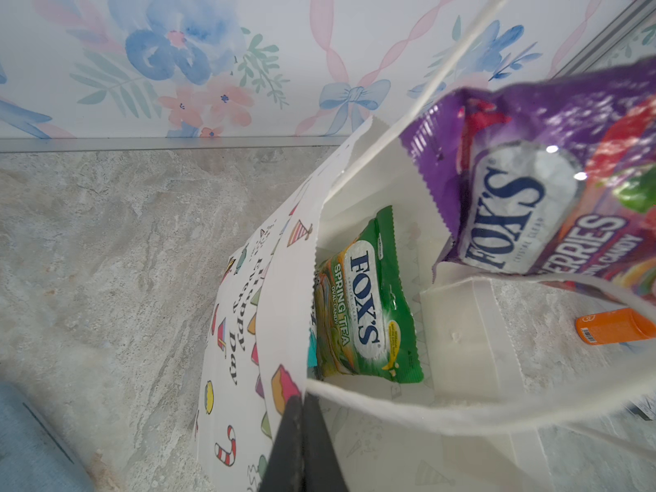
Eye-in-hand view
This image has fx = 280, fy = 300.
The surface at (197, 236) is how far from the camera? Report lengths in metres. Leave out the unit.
0.383
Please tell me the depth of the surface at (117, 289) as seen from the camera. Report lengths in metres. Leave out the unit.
0.324
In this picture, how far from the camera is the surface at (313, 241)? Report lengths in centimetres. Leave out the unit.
10.7
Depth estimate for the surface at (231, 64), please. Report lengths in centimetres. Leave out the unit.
39.7
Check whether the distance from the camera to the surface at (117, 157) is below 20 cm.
Nope.
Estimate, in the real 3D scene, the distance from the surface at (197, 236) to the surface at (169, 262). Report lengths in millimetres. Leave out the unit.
49
